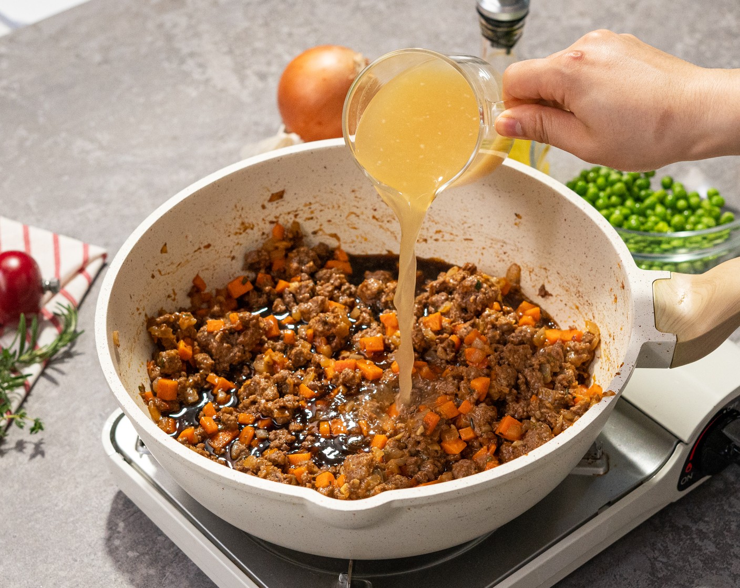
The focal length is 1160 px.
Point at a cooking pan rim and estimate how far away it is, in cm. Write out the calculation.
Location: (309, 493)
Opposite edges: (98, 345), (616, 397)
Span in the image = √((616 − 98)² + (397 − 345)²) = 521 px
Real span ≈ 23.7 cm
Distance = focal length × real span ÷ span in the image = 1160 × 23.7 ÷ 521 = 52.8 cm
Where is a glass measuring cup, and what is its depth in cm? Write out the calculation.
Location: (475, 83)
Opposite edges: (355, 81), (511, 139)
Span in the image = √((511 − 355)² + (139 − 81)²) = 166 px
Real span ≈ 8.5 cm
Distance = focal length × real span ÷ span in the image = 1160 × 8.5 ÷ 166 = 59.4 cm
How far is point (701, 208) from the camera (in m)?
0.80
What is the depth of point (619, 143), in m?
0.58
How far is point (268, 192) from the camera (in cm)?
70.2
